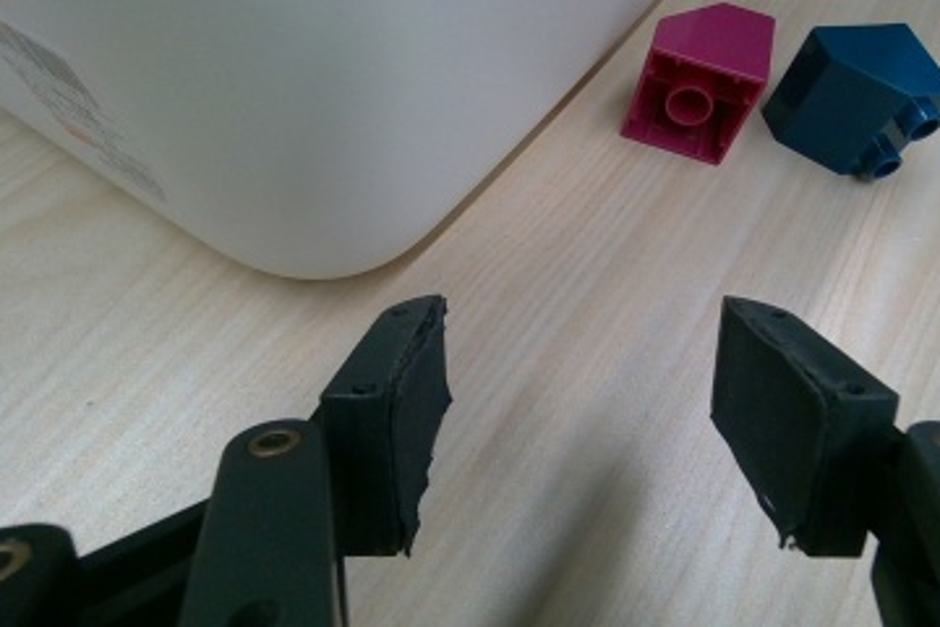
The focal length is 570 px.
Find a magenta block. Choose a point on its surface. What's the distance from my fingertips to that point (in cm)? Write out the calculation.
Where the fingertips would meet: at (583, 351), depth ~ 11.4 cm
Magenta block: at (706, 71), depth ~ 15.2 cm
Forward = object depth - fingertip depth = 15.2 - 11.4 = 3.8 cm
Right of the fingertips ~ 3.7 cm
Down from the fingertips ~ -7.3 cm
Distance = sqrt(forward**2 + right**2 + down**2) = sqrt(3.8**2 + 3.7**2 + (-7.3)**2) = 9.0 cm
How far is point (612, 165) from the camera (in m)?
0.168
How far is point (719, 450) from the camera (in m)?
0.131
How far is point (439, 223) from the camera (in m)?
0.151
